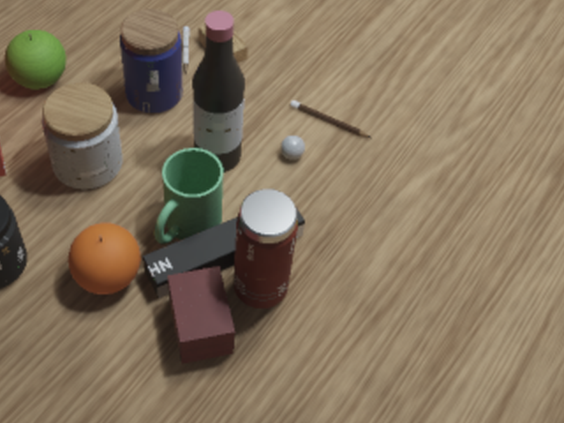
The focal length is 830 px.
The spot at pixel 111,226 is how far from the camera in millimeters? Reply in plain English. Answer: From the viewpoint of this photo, the spot at pixel 111,226 is 899 mm away.
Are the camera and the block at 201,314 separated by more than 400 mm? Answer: Yes.
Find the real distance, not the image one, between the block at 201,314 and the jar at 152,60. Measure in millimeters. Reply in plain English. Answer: Straight-line distance, the block at 201,314 to the jar at 152,60: 324 mm.
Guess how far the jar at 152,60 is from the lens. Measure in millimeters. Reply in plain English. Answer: From the viewpoint of this photo, the jar at 152,60 is 989 mm away.
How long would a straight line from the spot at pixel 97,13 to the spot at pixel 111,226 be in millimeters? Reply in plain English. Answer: Measured point to point, the spot at pixel 97,13 and the spot at pixel 111,226 are 417 mm apart.
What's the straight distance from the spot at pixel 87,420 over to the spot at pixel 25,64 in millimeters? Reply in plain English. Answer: Measured point to point, the spot at pixel 87,420 and the spot at pixel 25,64 are 455 mm apart.
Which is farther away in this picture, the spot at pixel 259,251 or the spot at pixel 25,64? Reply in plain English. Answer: Of the spot at pixel 259,251 and the spot at pixel 25,64, the camera is farther from the spot at pixel 25,64.
